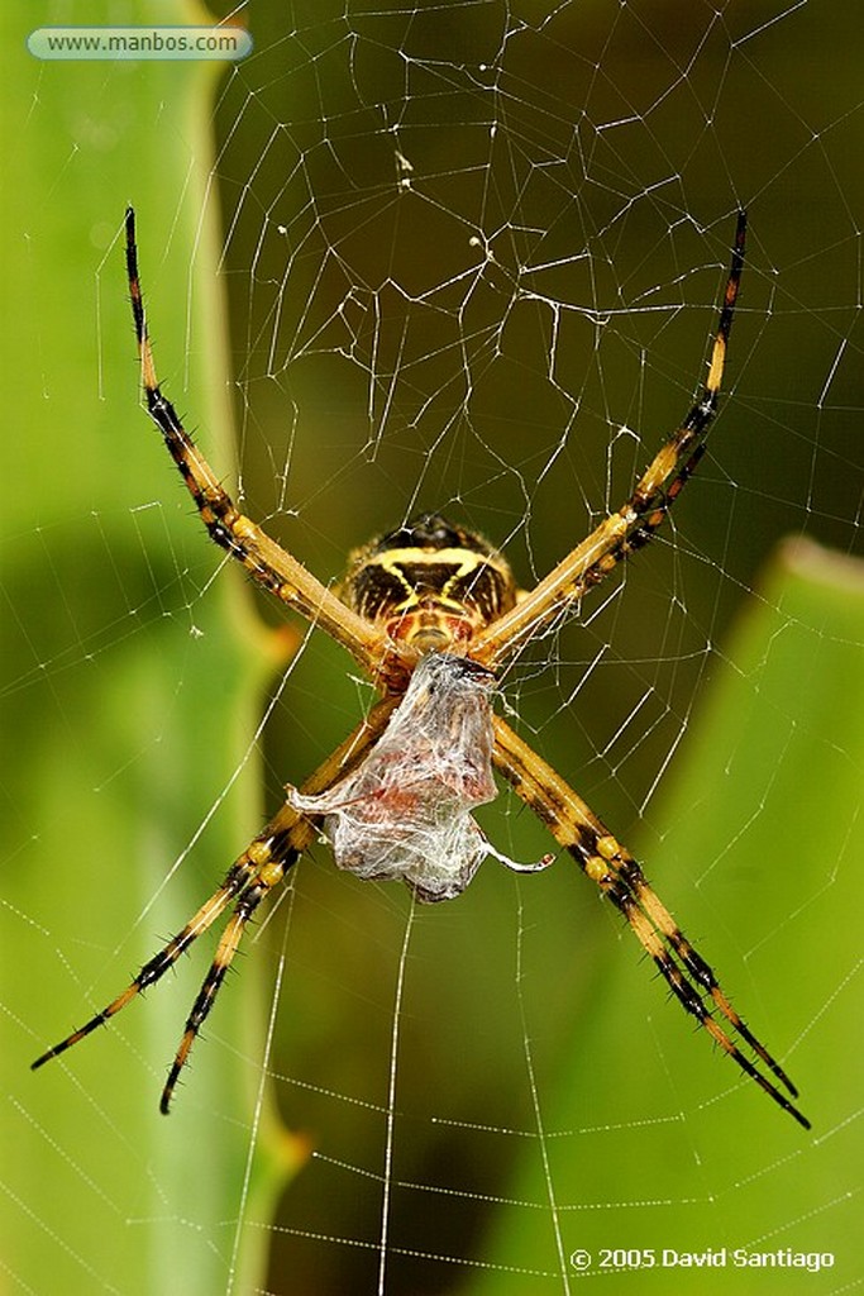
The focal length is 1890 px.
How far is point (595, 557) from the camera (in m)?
0.10
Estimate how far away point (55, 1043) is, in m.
0.09
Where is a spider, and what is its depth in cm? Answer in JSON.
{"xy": [440, 713], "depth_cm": 9.6}
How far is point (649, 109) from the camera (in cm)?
10.9
